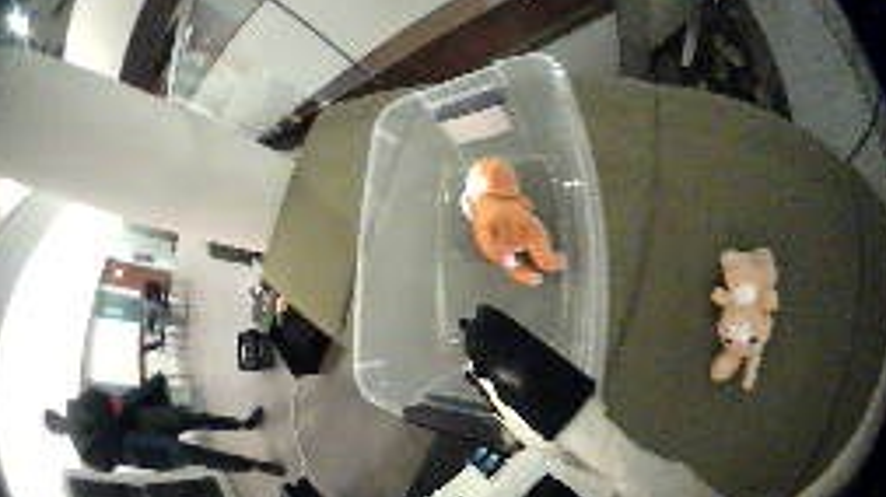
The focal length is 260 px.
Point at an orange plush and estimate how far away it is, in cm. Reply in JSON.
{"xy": [509, 236], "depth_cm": 34.8}
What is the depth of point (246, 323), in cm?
197.4
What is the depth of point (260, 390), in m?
1.674
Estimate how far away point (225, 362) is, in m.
2.166
